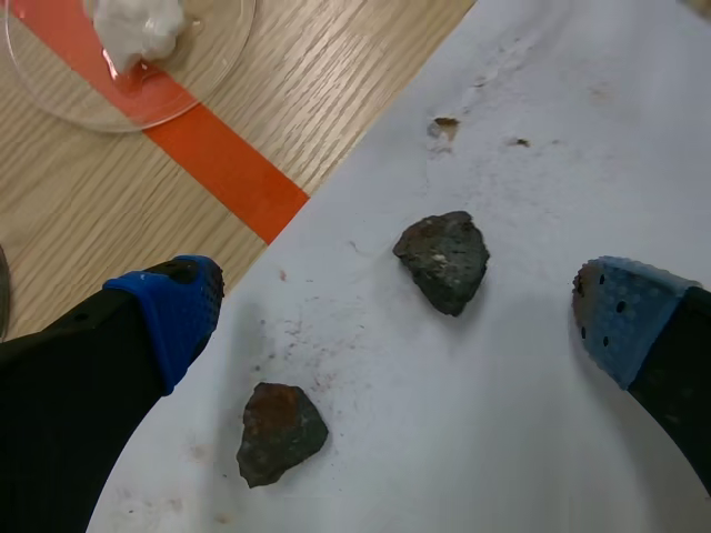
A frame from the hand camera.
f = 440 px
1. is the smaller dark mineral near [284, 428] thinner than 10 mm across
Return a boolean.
false
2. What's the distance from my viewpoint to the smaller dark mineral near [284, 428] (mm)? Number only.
117
